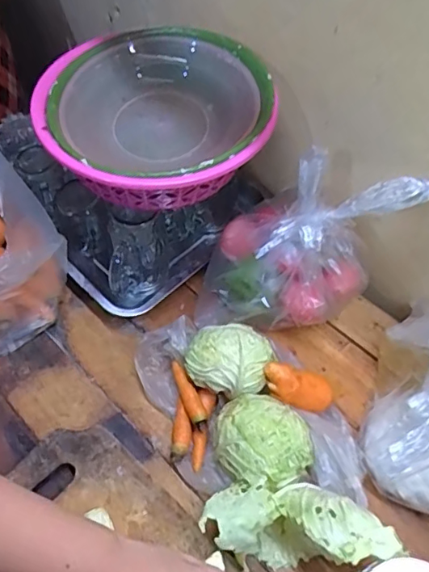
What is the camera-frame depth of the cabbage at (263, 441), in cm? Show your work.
Opposite edges: (213, 441), (312, 441)
Physical size across the view ≈ 9.8 cm
Size in the image = 312 - 213 = 99 px
Focal length ≈ 530 px
Depth = focal length * physical size / size in the image = 530 * 9.8 / 99 = 52.5 cm
